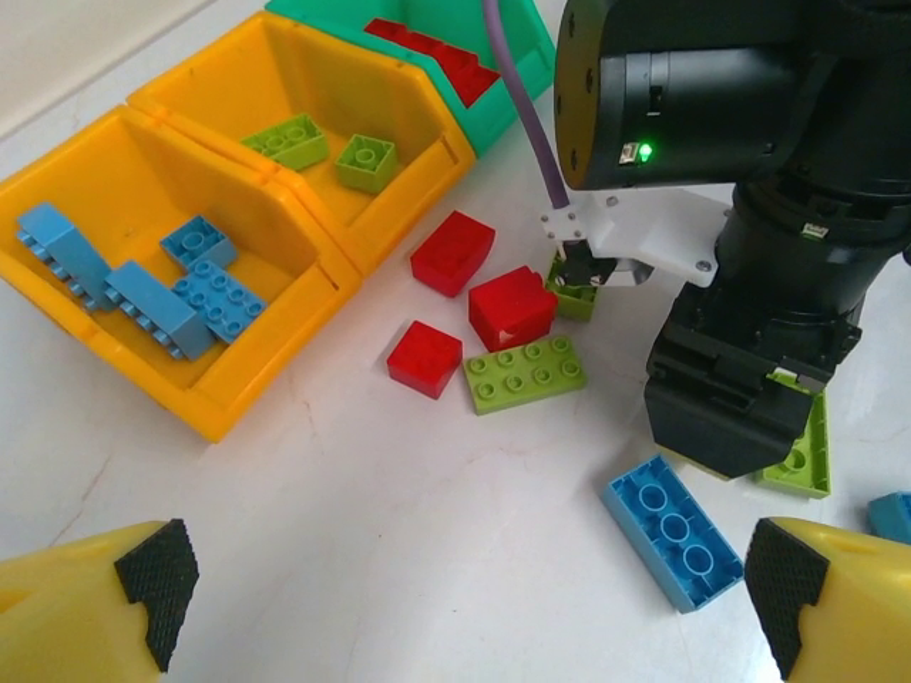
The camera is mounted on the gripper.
Suppose someone mistakenly exchanged the positions of the blue lego located at <54, 241> and the blue brick located at <693, 565>. Would the blue brick located at <693, 565> end up on the right or left of the blue lego located at <54, 241> from this camera's view?
(a) right (b) left
=> b
If paper is unrolled rightward across the image from beyond both, which of the blue brick located at <693, 565> or the small red brick located at <424, 359> vanishes under it first?
(a) the blue brick (b) the small red brick
=> b
If the robot turned its wrist camera as little as possible so that the blue lego located at <54, 241> just slipped out of view, would it turn right or left?
(a) left (b) right
=> b
In a NumPy image array indexed as img[row, col] with row 0 at the top, is the row index of the small red brick located at <424, 359> smaller than that of the blue lego located at <54, 241>?
(a) yes (b) no
=> b
